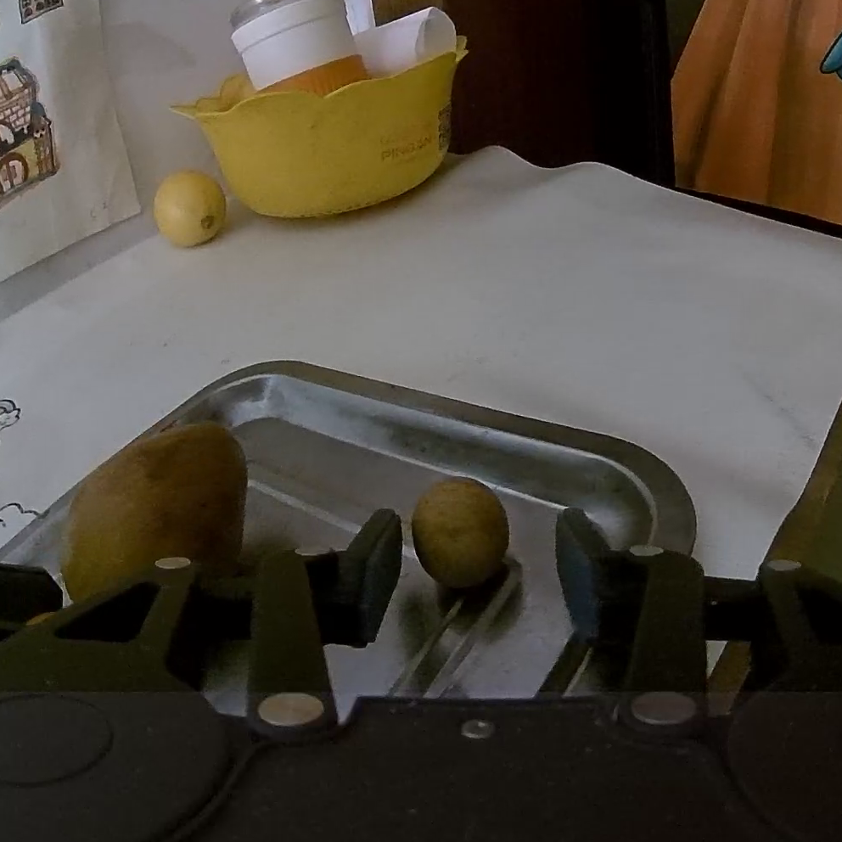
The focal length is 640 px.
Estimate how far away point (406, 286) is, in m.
0.329
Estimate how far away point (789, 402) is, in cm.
22.0
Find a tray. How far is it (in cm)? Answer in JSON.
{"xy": [336, 449], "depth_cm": 22.5}
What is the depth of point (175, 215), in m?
0.409
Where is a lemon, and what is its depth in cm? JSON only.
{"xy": [190, 204], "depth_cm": 40.8}
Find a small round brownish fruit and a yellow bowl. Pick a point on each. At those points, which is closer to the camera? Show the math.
Small round brownish fruit: pixel (459, 522), depth ≈ 15.7 cm
Yellow bowl: pixel (294, 154), depth ≈ 37.3 cm
Compare the depths: 15.7 < 37.3
Closer: small round brownish fruit
